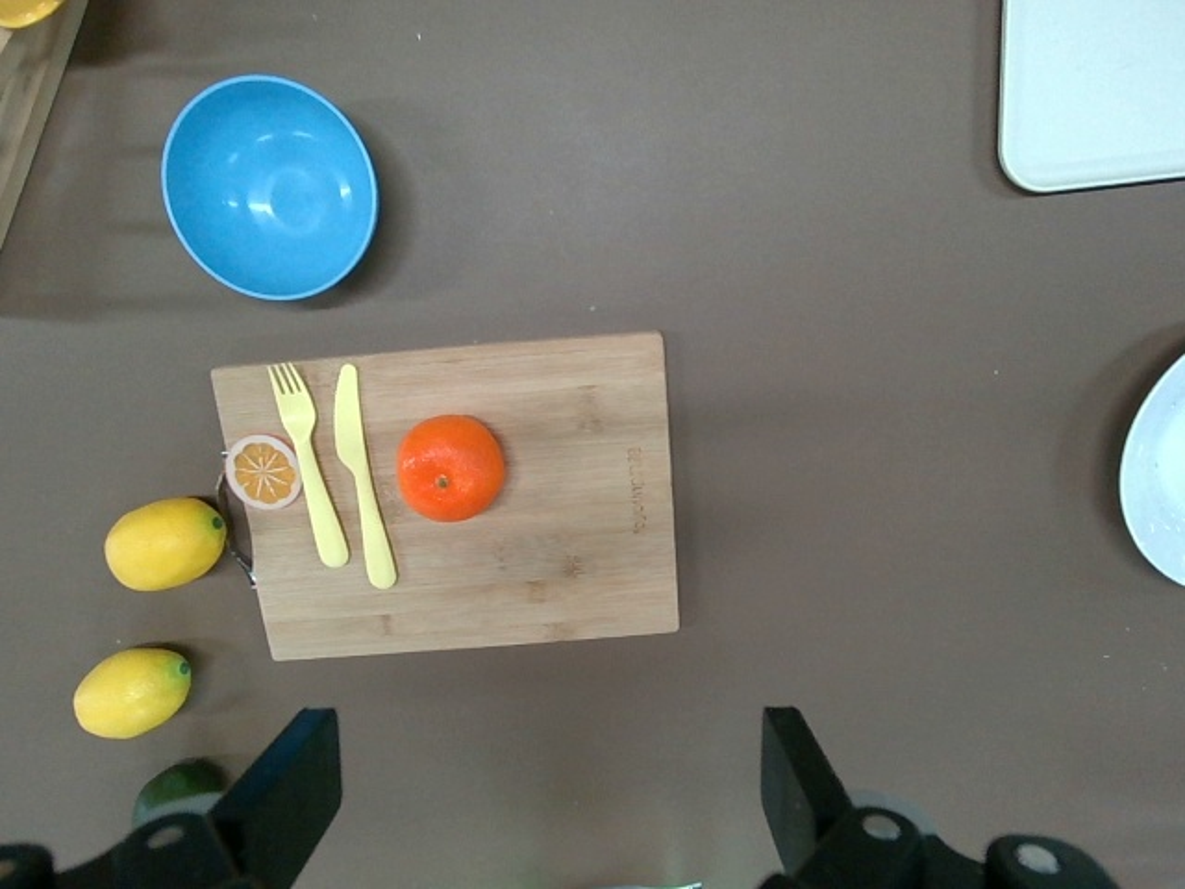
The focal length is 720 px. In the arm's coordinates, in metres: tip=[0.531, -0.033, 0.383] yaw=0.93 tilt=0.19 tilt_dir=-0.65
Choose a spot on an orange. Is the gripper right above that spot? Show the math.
Orange: pixel (450, 467)
Spot straight below the gripper: (584, 395)
Error right in the picture ~ -0.089 m
Error up in the picture ~ -0.036 m
Picture right, in the arm's axes = (cos(yaw), sin(yaw)) = (cos(0.93), sin(0.93)) = (0.598, 0.802)
Picture up, in the arm's axes = (-sin(yaw), cos(yaw)) = (-0.802, 0.598)
Move = error right * picture right + error up * picture up = -0.089 * (0.598, 0.802) + (-0.036) * (-0.802, 0.598) = (-0.024, -0.093) m
New position = tip + move = (0.531, -0.033) + (-0.024, -0.093) = (0.507, -0.126) m
Length of the move = sqrt((-0.024)**2 + (-0.093)**2) = 0.096 m
Lined up (within 0.02 m)? 0.096 >= 0.02, so no
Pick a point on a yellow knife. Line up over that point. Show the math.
Yellow knife: pixel (347, 406)
Spot straight below the gripper: (584, 395)
Error right in the picture ~ -0.175 m
Error up in the picture ~ -0.005 m
Picture right, in the arm's axes = (cos(yaw), sin(yaw)) = (cos(0.93), sin(0.93)) = (0.598, 0.802)
Picture up, in the arm's axes = (-sin(yaw), cos(yaw)) = (-0.802, 0.598)
Move = error right * picture right + error up * picture up = -0.175 * (0.598, 0.802) + (-0.005) * (-0.802, 0.598) = (-0.101, -0.143) m
New position = tip + move = (0.531, -0.033) + (-0.101, -0.143) = (0.430, -0.176) m
Length of the move = sqrt((-0.101)**2 + (-0.143)**2) = 0.175 m
Lined up before moving (within 0.02 m)? 0.175 >= 0.02, so no
